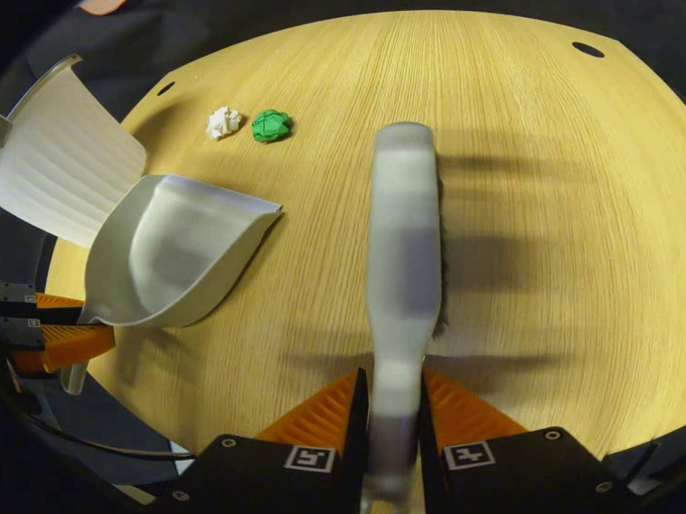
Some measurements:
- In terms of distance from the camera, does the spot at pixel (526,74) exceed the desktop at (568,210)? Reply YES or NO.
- YES
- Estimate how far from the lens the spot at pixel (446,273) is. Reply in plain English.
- The picture puts the spot at pixel (446,273) at a depth of 6.7in.
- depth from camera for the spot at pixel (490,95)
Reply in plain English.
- The spot at pixel (490,95) has a depth from the camera of 8.5in.
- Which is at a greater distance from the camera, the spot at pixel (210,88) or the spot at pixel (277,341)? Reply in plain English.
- Out of the spot at pixel (210,88) and the spot at pixel (277,341), the one further from the camera is the spot at pixel (210,88).
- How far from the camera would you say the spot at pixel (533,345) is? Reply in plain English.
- From the lens, the spot at pixel (533,345) is about 5.4in away.
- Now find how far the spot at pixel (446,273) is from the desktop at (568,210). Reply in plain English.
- The 3D distance between the desktop at (568,210) and the spot at pixel (446,273) comes to 4.2in.
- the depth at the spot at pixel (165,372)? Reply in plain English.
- From where the picture was taken, the spot at pixel (165,372) is about 8.3in away.
